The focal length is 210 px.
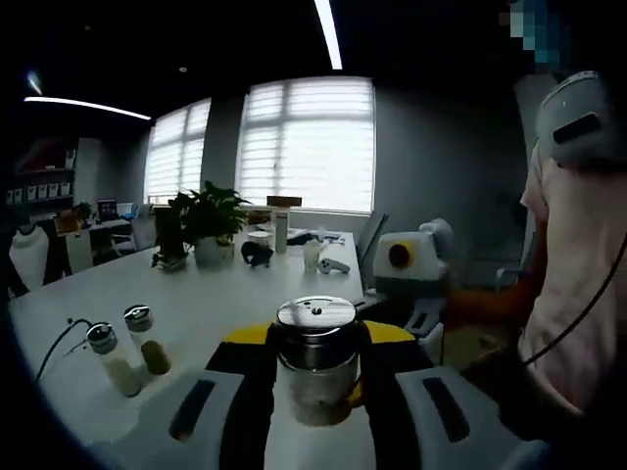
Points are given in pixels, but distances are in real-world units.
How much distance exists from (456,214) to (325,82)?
2.263m

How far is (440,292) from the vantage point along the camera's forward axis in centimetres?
20.3

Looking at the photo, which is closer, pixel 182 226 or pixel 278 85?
pixel 182 226

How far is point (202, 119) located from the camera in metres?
2.478

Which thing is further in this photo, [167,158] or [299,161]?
[167,158]

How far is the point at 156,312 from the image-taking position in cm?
39.5

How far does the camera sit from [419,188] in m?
2.043

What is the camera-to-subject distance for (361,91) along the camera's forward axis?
206.6 centimetres

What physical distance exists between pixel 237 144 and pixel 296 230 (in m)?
1.545

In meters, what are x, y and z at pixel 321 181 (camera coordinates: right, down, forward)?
(0.021, -0.596, 2.337)

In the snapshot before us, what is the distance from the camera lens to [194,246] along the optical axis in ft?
2.625

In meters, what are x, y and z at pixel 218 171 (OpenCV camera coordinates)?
(-1.373, -0.834, 2.483)

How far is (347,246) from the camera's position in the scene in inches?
54.24

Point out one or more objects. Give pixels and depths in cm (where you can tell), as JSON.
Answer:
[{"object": "white table", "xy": [225, 289], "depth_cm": 61.8}, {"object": "clear seasoning bottle", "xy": [315, 377]}, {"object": "black cable", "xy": [59, 343]}, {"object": "person", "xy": [578, 245]}, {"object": "potted plant", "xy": [211, 220], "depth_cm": 79.9}]

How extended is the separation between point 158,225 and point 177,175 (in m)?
2.543

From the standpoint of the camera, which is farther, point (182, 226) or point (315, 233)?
point (315, 233)

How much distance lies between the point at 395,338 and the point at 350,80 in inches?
110.82

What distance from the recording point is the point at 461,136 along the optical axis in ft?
5.990
